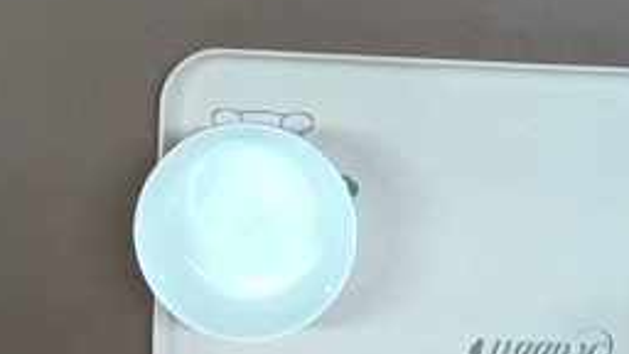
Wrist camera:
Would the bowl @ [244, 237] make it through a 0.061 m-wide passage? No.
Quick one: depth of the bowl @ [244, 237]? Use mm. 547 mm.
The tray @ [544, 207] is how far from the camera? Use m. 0.556 m.
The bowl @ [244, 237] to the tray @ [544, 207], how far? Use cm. 17.6 cm.
